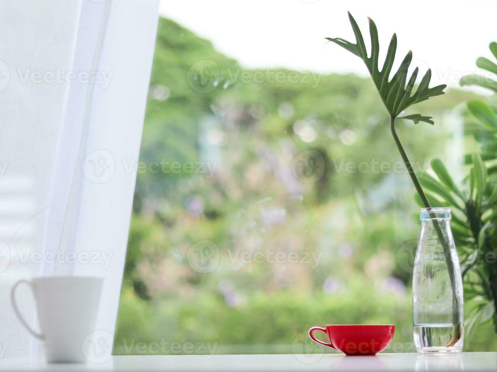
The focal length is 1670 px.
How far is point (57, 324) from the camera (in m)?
2.222
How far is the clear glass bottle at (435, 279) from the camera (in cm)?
239.8
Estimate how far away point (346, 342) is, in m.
2.352
